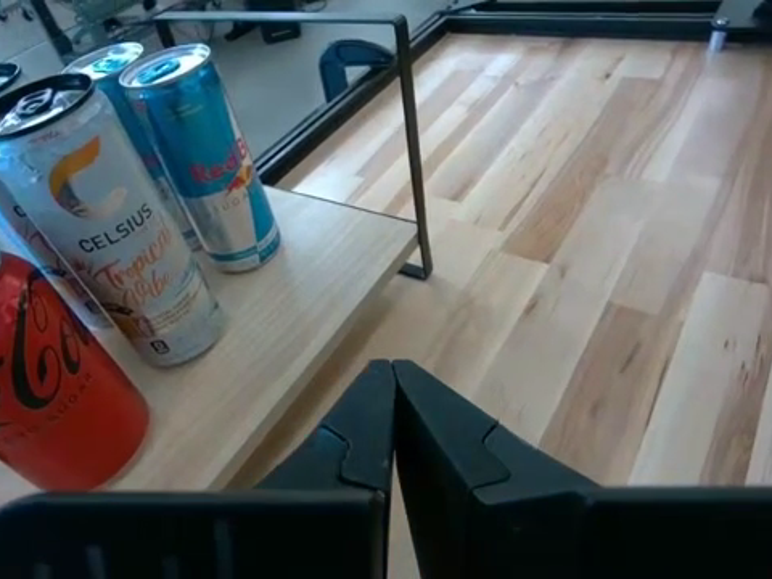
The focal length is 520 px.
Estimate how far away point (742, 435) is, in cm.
25.8
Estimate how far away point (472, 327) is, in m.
0.342
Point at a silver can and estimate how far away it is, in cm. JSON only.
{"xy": [55, 145], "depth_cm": 20.7}
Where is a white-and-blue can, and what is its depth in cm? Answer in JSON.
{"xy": [172, 87], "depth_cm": 27.0}
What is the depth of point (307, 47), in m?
3.334
